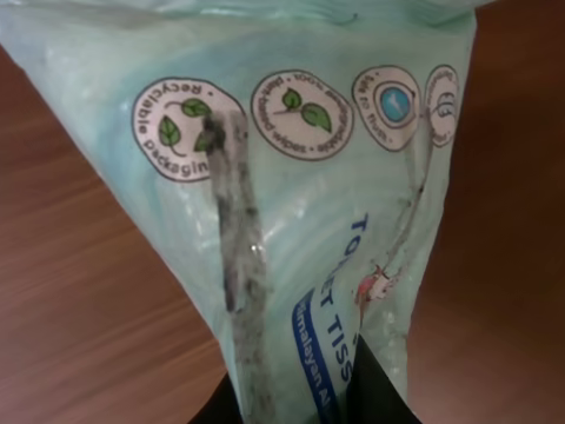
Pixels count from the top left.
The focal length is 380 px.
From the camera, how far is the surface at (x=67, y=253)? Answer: 20.3 cm
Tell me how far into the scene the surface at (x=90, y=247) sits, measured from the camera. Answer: 20.6 cm
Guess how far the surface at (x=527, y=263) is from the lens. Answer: 28.0 cm
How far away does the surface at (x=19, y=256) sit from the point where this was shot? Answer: 19.8 cm
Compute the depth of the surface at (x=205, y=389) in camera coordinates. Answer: 21.4 cm
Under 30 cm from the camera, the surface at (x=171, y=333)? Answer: yes
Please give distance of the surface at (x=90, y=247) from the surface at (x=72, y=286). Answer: 2.1 cm
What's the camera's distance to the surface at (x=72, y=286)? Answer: 20.3 cm
